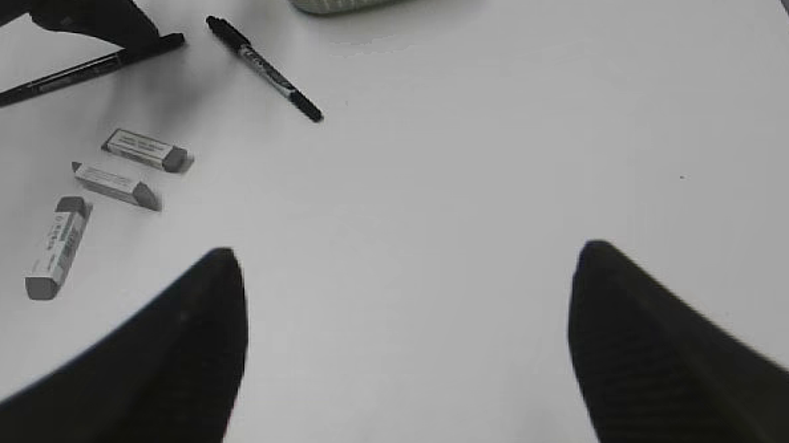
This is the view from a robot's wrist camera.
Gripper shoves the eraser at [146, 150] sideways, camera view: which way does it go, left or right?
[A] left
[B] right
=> A
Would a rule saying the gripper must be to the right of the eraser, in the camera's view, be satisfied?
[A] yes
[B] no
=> A
